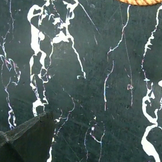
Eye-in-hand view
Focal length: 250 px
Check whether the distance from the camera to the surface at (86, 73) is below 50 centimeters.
Yes
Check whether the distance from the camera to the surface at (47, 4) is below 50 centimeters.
Yes
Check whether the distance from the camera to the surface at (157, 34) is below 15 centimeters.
No
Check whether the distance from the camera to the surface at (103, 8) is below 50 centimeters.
Yes
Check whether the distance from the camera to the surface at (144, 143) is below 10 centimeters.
No
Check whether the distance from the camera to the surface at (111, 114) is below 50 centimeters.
Yes
